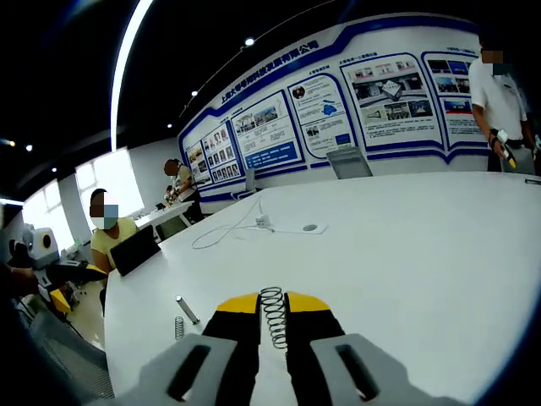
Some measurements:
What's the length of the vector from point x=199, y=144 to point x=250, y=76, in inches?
approximately 83.1 in
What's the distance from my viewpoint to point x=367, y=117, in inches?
approximately 62.2 in
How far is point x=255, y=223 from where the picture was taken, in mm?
approximately 653 mm
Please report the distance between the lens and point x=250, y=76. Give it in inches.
approximately 87.0 in
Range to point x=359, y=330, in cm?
approximately 16.1 cm
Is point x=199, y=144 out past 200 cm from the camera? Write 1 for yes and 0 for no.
1
